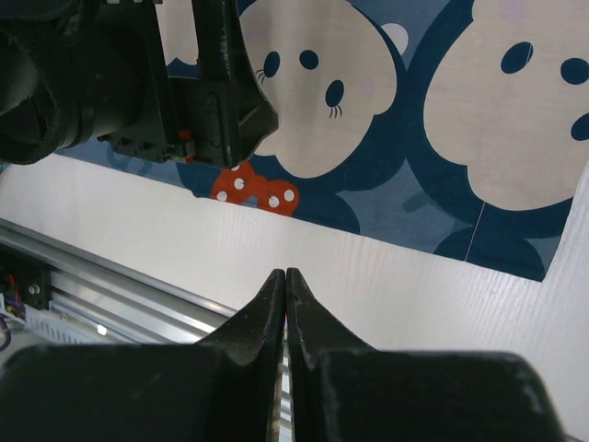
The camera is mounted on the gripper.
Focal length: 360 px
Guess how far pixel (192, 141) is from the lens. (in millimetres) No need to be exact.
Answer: Around 213 mm.
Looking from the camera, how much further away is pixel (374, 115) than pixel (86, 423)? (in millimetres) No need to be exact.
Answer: Estimated 230 mm.
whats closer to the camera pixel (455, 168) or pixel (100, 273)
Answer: It's pixel (455, 168).
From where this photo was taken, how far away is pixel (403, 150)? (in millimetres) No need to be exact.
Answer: Its depth is about 257 mm.
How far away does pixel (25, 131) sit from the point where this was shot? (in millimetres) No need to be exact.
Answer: 157 mm, roughly.
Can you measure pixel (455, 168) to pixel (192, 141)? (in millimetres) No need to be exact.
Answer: I'd say 174 mm.
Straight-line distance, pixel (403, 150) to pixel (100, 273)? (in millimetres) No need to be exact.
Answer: Approximately 366 mm.
